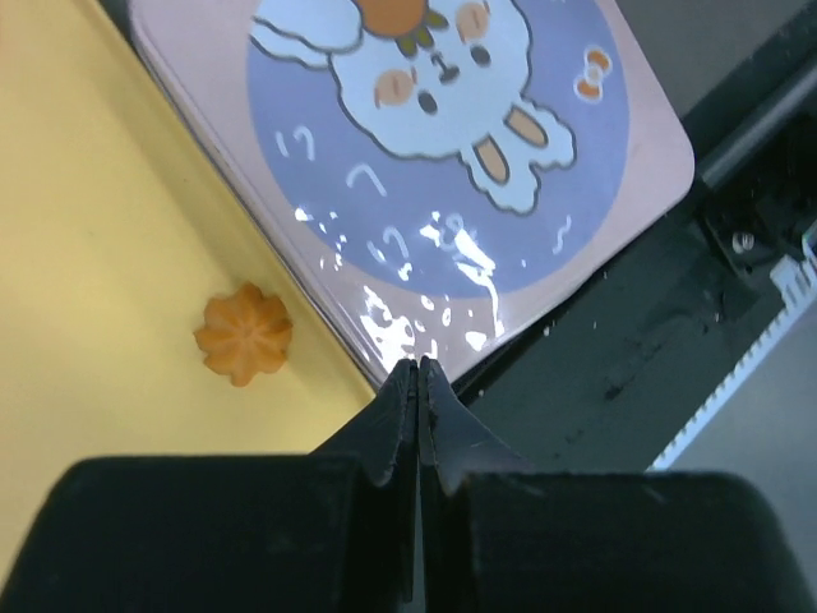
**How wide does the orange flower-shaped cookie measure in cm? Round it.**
4cm

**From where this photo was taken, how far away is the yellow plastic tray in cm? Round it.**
21cm

